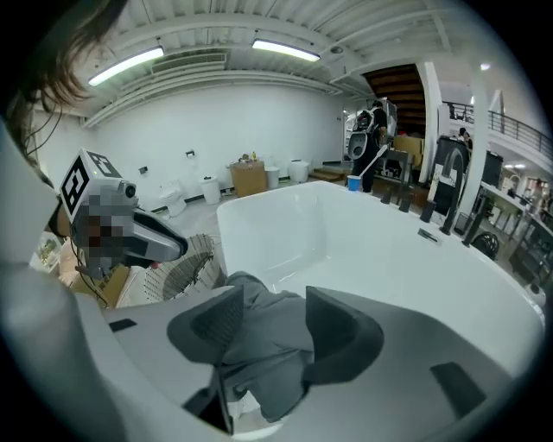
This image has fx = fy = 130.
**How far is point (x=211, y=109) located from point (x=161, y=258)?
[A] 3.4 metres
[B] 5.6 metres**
A

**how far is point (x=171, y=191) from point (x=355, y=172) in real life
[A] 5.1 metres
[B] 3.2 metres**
B

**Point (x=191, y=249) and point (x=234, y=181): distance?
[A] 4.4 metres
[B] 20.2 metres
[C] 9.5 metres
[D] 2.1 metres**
D

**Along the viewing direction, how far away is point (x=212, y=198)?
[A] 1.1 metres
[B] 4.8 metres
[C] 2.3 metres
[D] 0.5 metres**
C

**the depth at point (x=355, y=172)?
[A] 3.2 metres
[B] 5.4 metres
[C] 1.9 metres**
C

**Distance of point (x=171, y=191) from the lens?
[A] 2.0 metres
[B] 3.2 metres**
A

